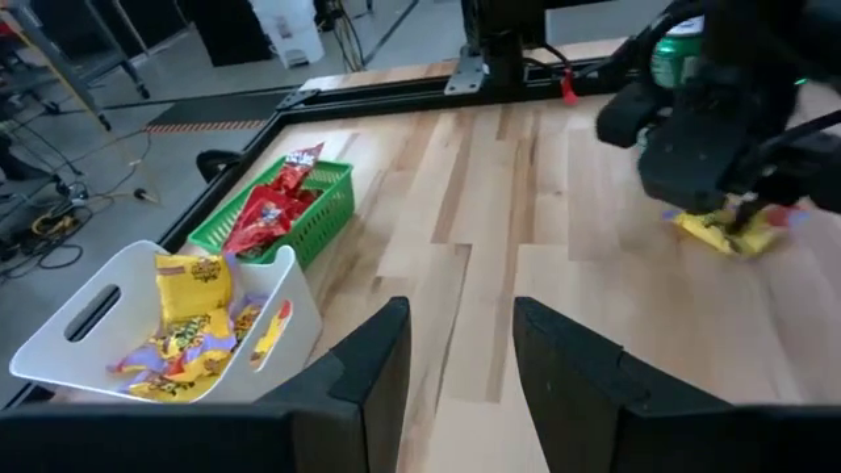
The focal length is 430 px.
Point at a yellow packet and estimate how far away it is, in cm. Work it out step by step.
Pixel: (193, 277)
Edge pixels: (192, 256), (197, 315)
Size in pixels = sqrt((197 - 192)**2 + (315 - 256)**2) = 59 px
Actual size ~ 5.3 cm
Distance = focal length * actual size / size in pixels = 430 * 5.3 / 59 = 38.6 cm
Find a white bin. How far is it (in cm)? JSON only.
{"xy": [54, 360], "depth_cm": 33.5}
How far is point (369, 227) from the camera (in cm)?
46.6
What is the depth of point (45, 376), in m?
0.324
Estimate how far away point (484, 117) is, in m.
0.587
